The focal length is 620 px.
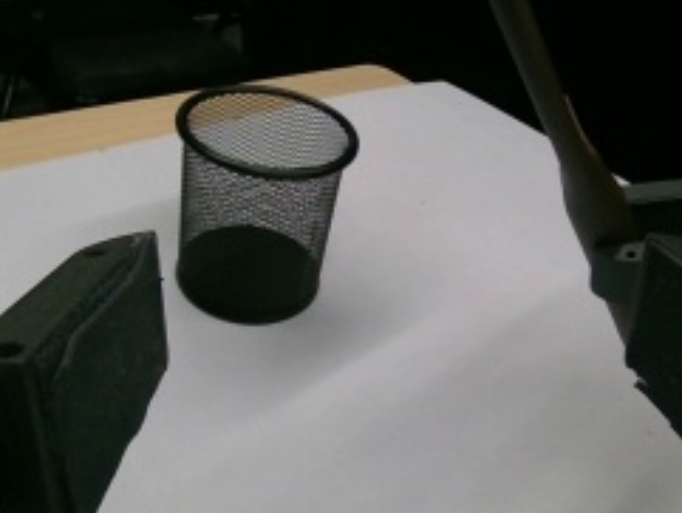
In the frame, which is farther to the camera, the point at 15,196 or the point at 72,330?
the point at 15,196

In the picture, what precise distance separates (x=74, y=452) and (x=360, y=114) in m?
0.52

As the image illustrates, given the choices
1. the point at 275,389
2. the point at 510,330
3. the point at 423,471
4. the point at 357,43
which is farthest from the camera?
the point at 357,43

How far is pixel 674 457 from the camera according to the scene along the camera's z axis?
315 mm

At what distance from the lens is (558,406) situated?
32.9cm

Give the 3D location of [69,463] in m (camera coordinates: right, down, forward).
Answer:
(-0.032, 0.025, 0.073)

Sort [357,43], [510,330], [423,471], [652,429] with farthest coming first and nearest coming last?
[357,43] → [510,330] → [652,429] → [423,471]

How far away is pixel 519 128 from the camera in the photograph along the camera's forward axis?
2.028 feet

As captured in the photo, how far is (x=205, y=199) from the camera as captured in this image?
294 millimetres

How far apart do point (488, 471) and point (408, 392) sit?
56mm

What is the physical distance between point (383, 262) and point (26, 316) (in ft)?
1.09

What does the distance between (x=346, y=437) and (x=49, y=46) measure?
37.04 inches

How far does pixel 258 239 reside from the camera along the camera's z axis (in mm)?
301

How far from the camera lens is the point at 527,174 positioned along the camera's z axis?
0.54 m

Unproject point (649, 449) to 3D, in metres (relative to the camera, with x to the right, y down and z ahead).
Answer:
(0.163, 0.102, 0.316)

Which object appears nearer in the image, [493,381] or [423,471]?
[423,471]

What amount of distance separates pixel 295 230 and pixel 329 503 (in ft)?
0.42

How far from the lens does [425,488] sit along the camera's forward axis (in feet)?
0.90

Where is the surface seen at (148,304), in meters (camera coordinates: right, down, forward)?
(-0.030, 0.008, 0.097)

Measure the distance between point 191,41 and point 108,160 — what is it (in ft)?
2.77

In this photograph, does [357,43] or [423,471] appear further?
[357,43]

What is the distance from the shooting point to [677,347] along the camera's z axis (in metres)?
0.09

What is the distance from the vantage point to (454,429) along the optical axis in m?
0.30
